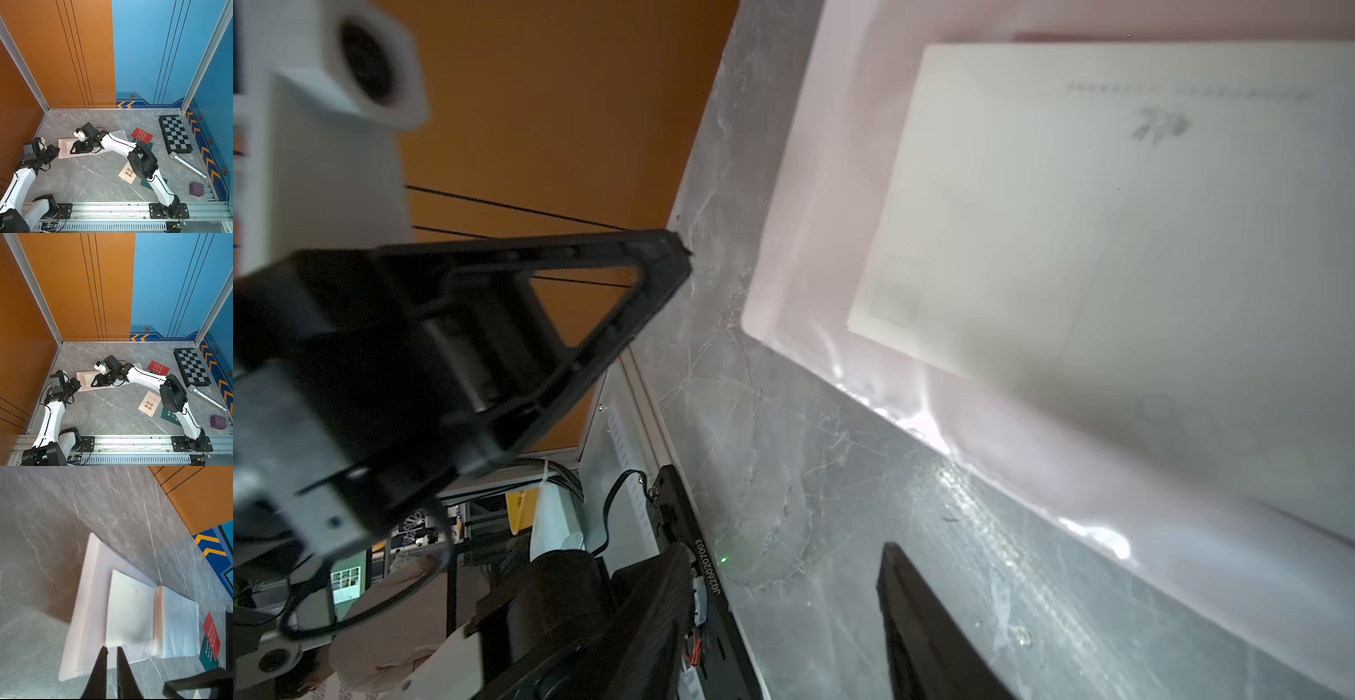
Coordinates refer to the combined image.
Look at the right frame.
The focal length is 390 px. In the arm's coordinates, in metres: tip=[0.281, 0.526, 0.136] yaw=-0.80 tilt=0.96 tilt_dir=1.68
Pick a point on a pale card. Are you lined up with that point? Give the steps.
Pale card: at (1084, 212)
Spot straight below the gripper: (985, 480)
Error right in the image ≈ 0.048 m
Error up in the image ≈ 0.086 m
Image right, in the arm's axes = (cos(yaw), sin(yaw)) = (cos(-0.80), sin(-0.80)) = (0.697, -0.717)
Image up, in the arm's axes = (-sin(yaw), cos(yaw)) = (0.717, 0.697)
Move = error right × image right + error up × image up = 0.048 × (0.697, -0.717) + 0.086 × (0.717, 0.697) = (0.095, 0.026) m
New position = tip + move = (0.281, 0.526) + (0.095, 0.026) = (0.376, 0.552) m
Length of the move = √(0.095² + 0.026²) = 0.098 m
Lined up (within 0.02 m)? 0.098 ≥ 0.02, so no
